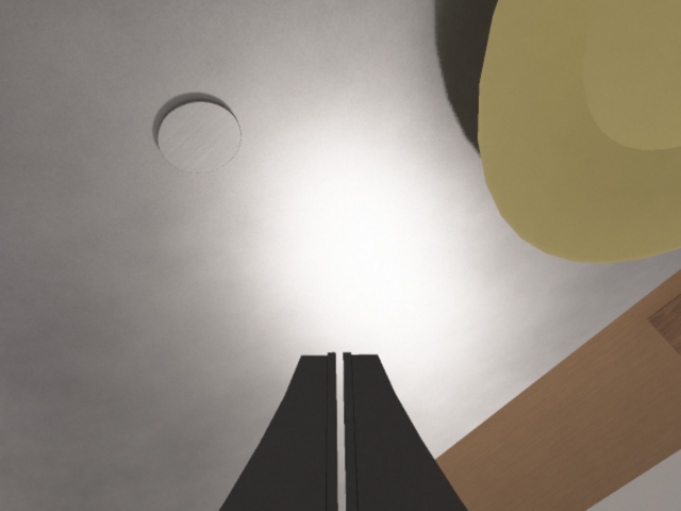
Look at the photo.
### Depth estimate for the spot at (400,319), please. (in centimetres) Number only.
28.0

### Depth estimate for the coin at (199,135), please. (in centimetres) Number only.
17.6

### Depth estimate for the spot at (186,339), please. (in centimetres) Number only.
23.9

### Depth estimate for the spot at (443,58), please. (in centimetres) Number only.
18.8

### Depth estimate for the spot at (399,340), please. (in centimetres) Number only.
29.2

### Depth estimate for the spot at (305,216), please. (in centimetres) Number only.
21.5

